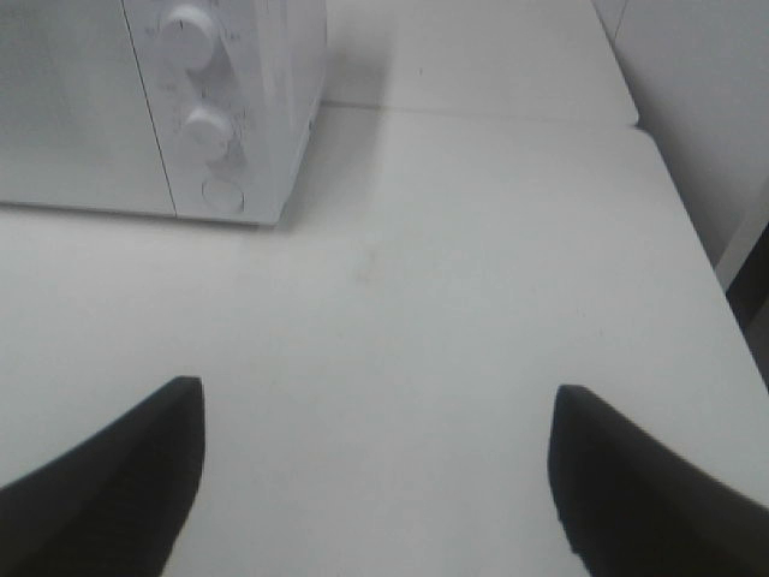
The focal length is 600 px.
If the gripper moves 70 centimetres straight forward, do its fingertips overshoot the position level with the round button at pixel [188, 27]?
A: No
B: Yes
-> B
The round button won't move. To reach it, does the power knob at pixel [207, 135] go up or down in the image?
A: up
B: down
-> A
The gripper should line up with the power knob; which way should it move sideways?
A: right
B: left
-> B
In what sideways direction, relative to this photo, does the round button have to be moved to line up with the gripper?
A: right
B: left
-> A
